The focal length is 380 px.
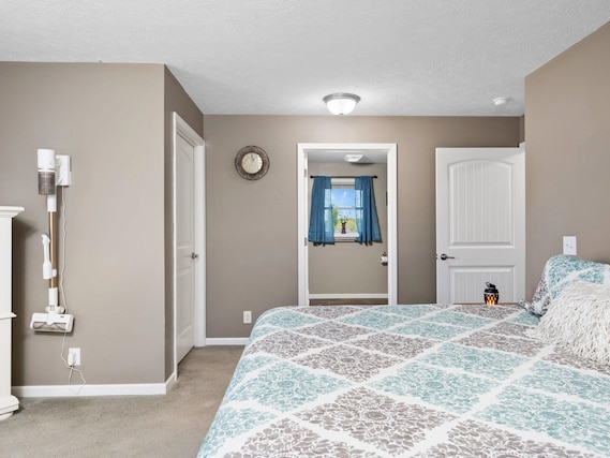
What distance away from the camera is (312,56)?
2.57 m

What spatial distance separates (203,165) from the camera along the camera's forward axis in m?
3.83

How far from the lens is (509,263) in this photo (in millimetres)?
3683

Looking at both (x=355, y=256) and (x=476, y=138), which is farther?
(x=355, y=256)

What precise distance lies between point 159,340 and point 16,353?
38.8 inches

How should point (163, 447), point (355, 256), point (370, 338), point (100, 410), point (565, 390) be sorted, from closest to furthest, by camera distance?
point (565, 390)
point (370, 338)
point (163, 447)
point (100, 410)
point (355, 256)

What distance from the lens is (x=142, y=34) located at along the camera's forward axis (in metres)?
2.31

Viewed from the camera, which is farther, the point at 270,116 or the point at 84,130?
the point at 270,116

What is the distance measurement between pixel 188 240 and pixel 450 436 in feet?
10.4

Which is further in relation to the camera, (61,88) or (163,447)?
(61,88)

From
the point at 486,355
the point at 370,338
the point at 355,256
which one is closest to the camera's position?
the point at 486,355

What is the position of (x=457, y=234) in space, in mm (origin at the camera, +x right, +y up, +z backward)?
(1502, -53, -3704)

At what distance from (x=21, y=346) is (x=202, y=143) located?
7.38ft

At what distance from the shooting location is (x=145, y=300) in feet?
9.01

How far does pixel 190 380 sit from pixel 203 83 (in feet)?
7.81

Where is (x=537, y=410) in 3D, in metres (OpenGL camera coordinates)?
(0.59, -0.46, -0.96)

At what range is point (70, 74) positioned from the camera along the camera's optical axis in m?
2.72

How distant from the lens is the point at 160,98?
9.04ft

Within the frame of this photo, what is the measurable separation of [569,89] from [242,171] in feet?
9.14

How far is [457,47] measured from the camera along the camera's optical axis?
2.45m

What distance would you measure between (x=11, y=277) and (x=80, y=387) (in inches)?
35.5

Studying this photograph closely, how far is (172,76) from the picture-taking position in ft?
9.58

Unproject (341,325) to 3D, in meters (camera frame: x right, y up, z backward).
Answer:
(0.18, -0.48, -1.87)
